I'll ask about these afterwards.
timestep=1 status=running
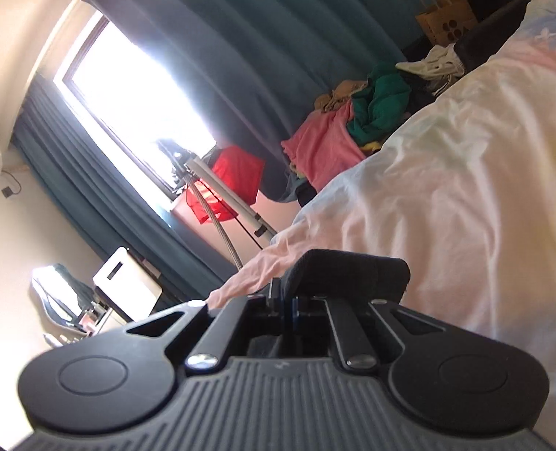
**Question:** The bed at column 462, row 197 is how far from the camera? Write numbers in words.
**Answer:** twenty-seven centimetres

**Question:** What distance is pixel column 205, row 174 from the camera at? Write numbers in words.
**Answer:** one hundred three centimetres

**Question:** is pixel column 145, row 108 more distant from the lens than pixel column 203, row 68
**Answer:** yes

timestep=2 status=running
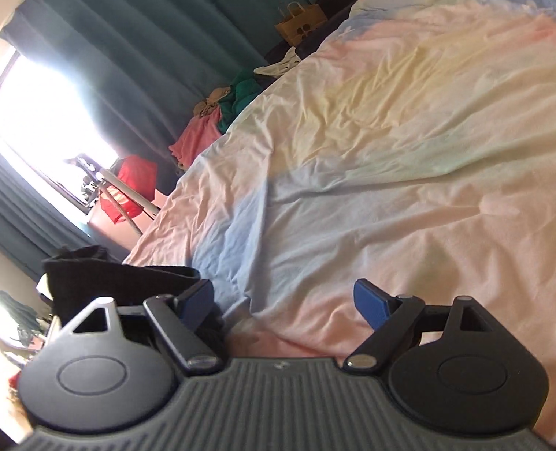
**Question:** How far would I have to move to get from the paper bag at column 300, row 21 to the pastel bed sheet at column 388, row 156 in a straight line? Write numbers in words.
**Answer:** one hundred sixty centimetres

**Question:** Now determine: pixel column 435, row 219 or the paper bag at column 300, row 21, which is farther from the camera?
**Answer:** the paper bag at column 300, row 21

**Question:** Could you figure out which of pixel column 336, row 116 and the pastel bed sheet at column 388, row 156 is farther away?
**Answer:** pixel column 336, row 116

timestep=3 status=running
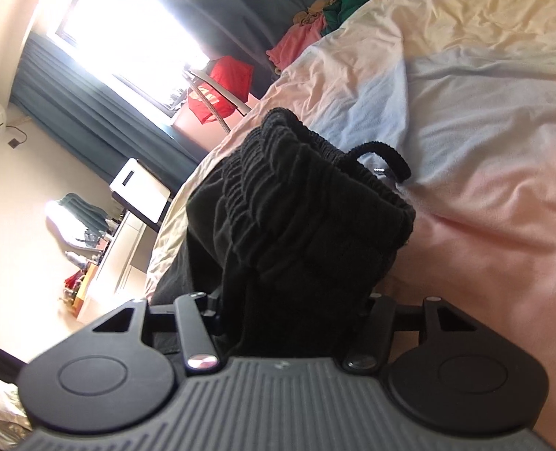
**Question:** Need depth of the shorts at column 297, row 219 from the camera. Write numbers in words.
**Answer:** eight centimetres

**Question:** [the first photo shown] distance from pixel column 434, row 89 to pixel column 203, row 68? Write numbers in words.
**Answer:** one hundred eighteen centimetres

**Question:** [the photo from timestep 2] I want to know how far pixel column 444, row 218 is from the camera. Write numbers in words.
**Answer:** twenty-one centimetres

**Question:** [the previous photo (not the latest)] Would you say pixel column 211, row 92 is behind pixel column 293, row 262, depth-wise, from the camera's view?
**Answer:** yes

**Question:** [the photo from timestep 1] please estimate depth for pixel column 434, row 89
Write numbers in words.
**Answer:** eighty-six centimetres

